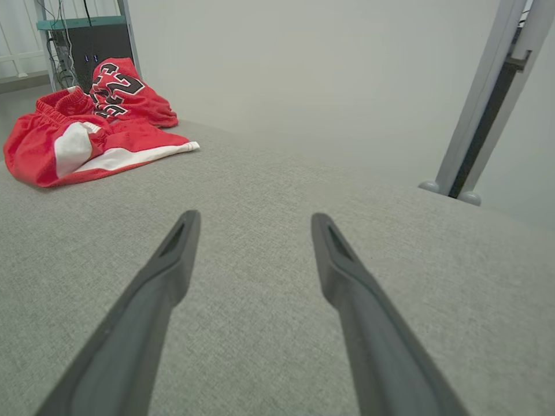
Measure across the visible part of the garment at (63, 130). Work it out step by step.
Actual span ~ 25.4 cm
Edge pixels: (3, 149), (165, 100)
Span in the image = sqrt((165 - 3)**2 + (149 - 100)**2) = 169 px
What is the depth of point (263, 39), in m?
0.682
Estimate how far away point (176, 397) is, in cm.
14.7
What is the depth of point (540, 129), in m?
0.450
